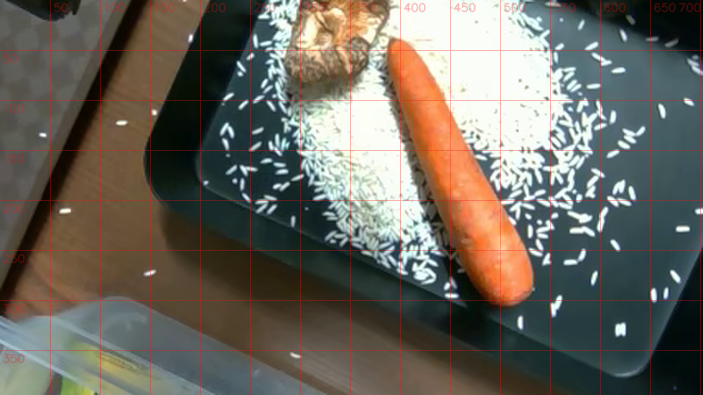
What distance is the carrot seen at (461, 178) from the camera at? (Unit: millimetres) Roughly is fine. 247 mm.
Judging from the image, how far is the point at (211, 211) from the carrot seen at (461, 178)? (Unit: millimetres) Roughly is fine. 119 mm.
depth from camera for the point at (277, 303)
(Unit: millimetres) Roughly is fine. 279 mm.
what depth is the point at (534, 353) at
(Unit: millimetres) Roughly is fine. 255 mm.
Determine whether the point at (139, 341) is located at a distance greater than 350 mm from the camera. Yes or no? No.
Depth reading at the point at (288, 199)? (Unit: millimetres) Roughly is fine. 274 mm.
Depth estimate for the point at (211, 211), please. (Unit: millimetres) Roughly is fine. 255 mm.
